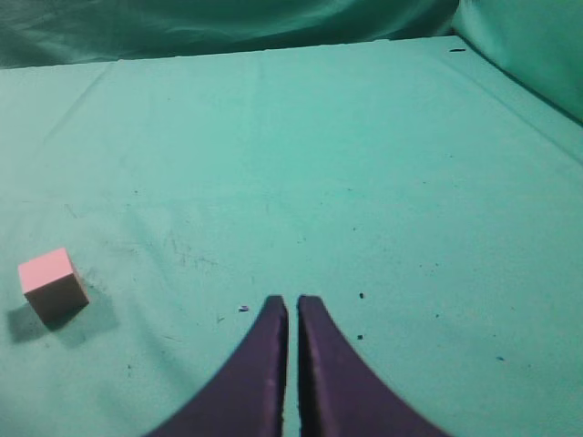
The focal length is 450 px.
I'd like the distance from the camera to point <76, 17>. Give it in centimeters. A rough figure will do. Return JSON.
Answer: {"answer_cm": 58}
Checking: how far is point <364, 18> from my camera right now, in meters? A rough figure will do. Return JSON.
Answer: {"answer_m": 0.59}
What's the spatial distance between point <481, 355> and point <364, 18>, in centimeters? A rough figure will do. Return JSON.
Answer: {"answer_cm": 47}
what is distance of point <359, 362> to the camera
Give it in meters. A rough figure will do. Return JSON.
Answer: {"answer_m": 0.08}
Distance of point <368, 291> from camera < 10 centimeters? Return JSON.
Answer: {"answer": false}
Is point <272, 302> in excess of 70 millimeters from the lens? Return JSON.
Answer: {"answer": true}
